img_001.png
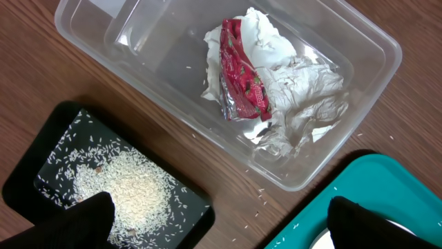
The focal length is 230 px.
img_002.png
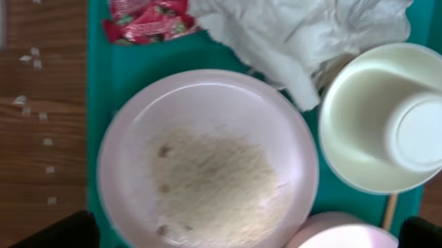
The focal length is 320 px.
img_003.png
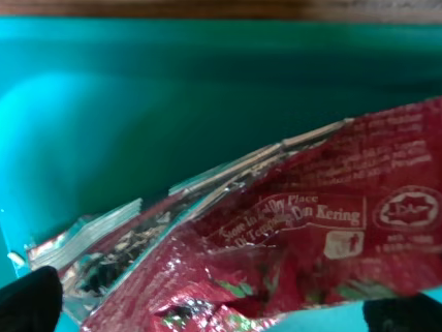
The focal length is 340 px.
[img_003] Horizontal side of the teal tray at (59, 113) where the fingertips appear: right
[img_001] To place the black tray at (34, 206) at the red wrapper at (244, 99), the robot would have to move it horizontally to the right in the image.
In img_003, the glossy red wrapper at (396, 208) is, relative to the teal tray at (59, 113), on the right.
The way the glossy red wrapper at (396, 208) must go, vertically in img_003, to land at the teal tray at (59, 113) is up.
